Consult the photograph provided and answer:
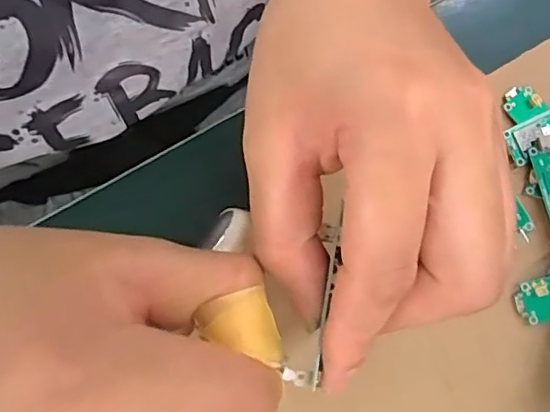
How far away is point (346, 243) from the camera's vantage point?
13.0 centimetres

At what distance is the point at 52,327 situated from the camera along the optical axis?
11.7 cm

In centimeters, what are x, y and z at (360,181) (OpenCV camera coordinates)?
(2.0, -0.6, 12.3)

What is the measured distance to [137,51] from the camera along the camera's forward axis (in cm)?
22.3

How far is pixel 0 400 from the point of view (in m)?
0.112

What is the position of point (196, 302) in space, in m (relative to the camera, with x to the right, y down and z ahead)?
(-0.017, 0.023, 0.145)

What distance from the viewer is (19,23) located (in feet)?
0.639

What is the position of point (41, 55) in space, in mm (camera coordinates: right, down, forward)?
(-79, -55, 208)

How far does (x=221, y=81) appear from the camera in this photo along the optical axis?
11.01 inches

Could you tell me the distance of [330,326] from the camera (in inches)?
5.44

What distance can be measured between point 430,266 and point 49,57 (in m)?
0.158

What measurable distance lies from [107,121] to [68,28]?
51mm

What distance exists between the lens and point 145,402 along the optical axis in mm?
117

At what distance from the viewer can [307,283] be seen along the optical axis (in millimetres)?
147
